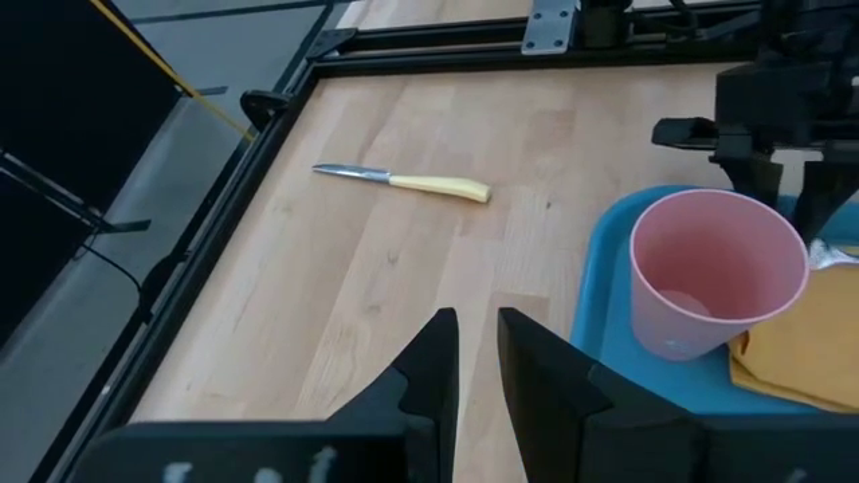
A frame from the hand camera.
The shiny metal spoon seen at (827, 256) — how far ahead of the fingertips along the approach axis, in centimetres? Approximately 18.3 centimetres.
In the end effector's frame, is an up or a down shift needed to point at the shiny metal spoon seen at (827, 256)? Down.
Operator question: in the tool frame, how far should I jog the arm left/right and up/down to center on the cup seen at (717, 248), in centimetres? Right: 16.4 centimetres, then down: 3.7 centimetres.
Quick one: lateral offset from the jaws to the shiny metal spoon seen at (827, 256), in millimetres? Right: 263 millimetres.
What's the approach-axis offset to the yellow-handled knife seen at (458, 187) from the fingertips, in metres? Approximately 0.315 metres.
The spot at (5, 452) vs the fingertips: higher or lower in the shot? Lower.
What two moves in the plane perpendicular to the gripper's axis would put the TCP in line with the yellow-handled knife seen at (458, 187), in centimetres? Right: 1.3 centimetres, then down: 3.4 centimetres.
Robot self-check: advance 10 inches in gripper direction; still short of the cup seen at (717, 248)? No.
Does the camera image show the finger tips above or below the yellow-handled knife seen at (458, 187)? Below.
